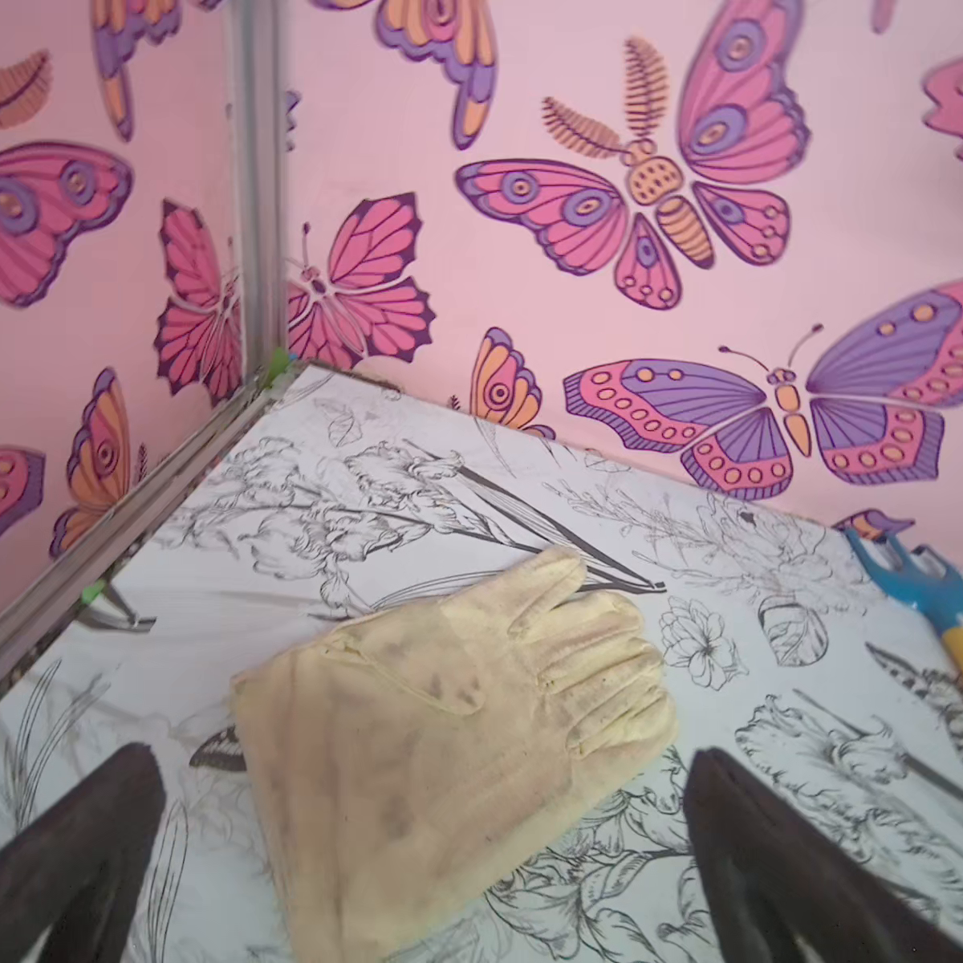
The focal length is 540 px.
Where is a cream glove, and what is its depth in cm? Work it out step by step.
Position in the image: (444, 730)
Opposite edges: (265, 837), (657, 652)
Size in pixels = √((657 − 265)² + (837 − 652)²) = 433 px
Physical size ≈ 22.7 cm
Depth = focal length × physical size / size in pixels = 540 × 22.7 / 433 = 28.3 cm
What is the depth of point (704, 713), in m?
0.314
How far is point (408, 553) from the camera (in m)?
0.368
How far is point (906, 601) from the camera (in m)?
0.410
